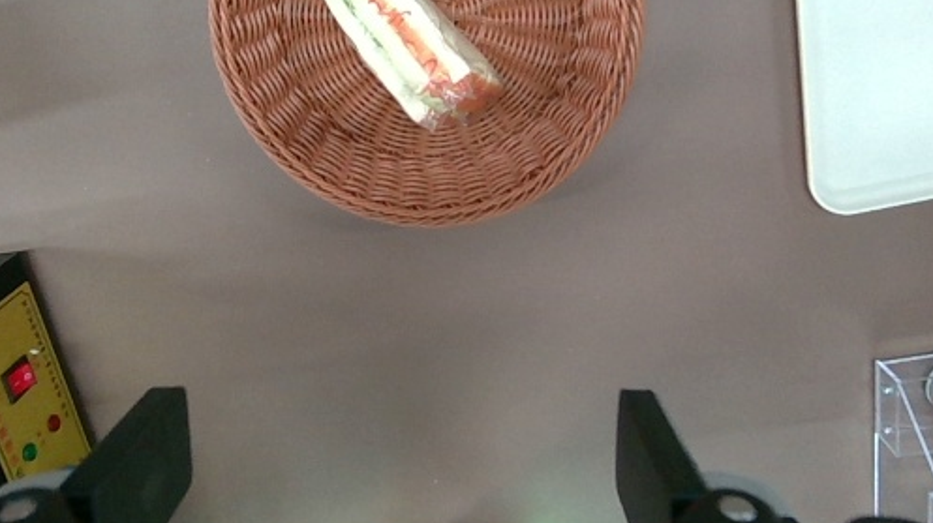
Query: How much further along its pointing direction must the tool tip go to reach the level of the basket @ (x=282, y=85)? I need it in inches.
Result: I'd say 15.1 in.
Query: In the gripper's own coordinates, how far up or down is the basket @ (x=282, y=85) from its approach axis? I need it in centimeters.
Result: It's 5.0 cm up in the gripper's frame.
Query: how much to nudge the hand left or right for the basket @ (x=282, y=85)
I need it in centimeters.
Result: I'd say 11.8 cm left.
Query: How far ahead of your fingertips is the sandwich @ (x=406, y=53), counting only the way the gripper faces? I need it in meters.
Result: That'd be 0.298 m.
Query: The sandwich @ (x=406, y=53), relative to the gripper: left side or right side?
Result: Left for the sandwich @ (x=406, y=53).
